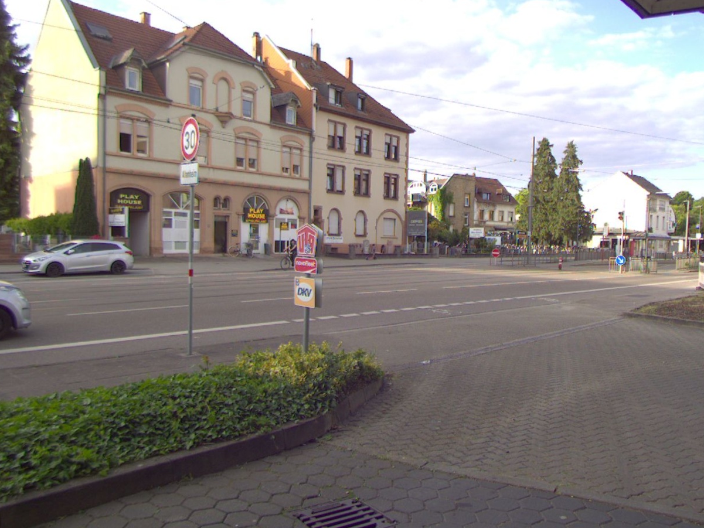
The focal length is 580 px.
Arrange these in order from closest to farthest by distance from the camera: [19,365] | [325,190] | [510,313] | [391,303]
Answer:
1. [19,365]
2. [510,313]
3. [391,303]
4. [325,190]

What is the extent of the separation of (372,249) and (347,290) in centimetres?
2841

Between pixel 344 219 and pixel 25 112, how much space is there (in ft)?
77.6

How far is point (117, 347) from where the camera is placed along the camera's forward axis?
932 cm

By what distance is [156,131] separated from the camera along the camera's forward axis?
35844 mm

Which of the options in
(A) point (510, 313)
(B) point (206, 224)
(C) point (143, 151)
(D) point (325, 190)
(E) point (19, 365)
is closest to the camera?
(E) point (19, 365)

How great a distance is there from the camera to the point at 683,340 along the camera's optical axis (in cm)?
953

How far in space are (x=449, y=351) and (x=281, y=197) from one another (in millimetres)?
35499

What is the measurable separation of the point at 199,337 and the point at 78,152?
94.0 feet

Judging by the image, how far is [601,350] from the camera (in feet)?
28.8

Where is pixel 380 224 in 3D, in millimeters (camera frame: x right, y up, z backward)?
(2608, 3412, -51707)

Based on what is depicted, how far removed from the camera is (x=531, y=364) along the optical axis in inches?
309

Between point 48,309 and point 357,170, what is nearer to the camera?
point 48,309

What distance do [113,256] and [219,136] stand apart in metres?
14.9

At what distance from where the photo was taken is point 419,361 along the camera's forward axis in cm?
821

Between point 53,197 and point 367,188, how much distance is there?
78.1 ft

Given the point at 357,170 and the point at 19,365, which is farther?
the point at 357,170

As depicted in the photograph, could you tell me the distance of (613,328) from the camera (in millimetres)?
11116

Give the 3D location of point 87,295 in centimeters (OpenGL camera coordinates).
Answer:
(-681, -77, -1532)

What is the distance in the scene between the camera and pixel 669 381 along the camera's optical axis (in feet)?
21.9

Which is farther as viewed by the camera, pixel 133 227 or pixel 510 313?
pixel 133 227

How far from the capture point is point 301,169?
145 ft

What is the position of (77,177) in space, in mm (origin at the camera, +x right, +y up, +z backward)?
(-14967, 4559, -32492)
